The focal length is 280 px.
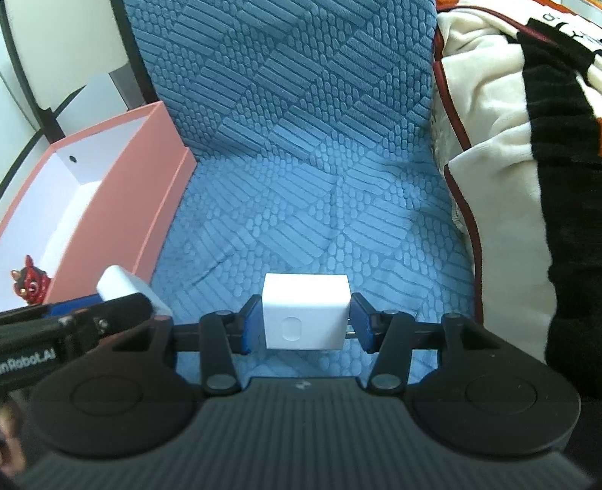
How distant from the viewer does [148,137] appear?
0.279 m

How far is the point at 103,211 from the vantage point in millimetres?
221

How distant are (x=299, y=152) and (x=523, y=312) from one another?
312 millimetres

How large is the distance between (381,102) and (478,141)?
142 mm

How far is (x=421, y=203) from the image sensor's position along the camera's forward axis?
0.962 feet

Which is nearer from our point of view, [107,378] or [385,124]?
[107,378]

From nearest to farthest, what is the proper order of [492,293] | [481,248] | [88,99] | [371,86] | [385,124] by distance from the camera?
[492,293] < [481,248] < [371,86] < [385,124] < [88,99]

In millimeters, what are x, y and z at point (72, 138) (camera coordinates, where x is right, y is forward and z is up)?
(-398, 338, 179)

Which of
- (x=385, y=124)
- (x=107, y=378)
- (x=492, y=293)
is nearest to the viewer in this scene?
(x=107, y=378)

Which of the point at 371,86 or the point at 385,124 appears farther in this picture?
the point at 385,124

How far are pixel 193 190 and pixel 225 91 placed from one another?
0.467 ft

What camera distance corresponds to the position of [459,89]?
20.5 cm

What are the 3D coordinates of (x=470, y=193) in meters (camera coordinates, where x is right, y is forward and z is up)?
(0.149, 0.211, 0.044)

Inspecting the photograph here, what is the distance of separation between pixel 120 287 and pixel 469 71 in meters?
0.338

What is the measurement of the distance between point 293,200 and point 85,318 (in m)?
0.261

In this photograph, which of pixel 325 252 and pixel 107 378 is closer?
pixel 107 378

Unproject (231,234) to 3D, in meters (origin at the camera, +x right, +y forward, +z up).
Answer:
(-0.078, 0.307, 0.011)

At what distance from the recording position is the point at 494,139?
0.167 metres

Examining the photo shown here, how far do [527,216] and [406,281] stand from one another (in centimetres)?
12.8

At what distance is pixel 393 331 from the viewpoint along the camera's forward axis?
83mm

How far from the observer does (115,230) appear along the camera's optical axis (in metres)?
0.238

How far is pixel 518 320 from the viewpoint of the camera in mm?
153

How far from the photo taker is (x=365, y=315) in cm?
10.9
